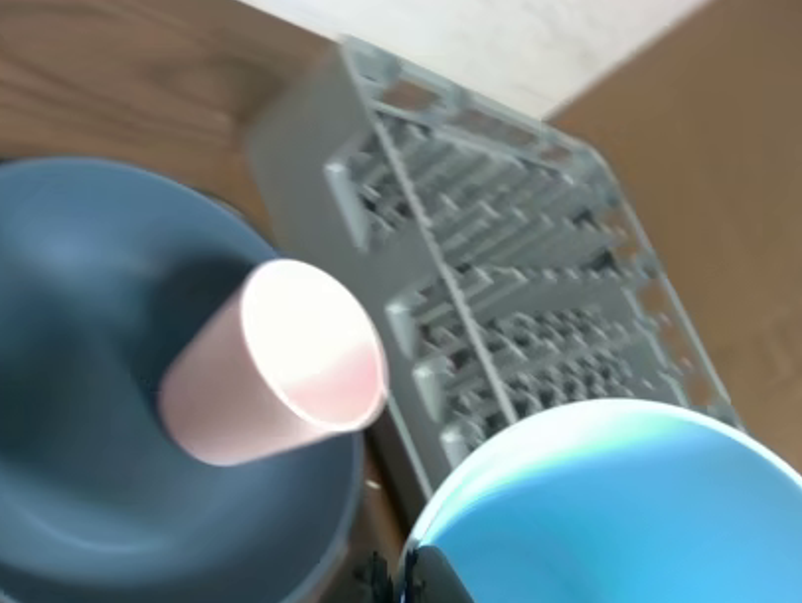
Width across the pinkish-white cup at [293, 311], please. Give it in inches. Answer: 2.7 inches.
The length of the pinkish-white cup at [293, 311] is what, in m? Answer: 0.099 metres.
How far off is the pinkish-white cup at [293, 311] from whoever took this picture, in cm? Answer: 28.9 centimetres.
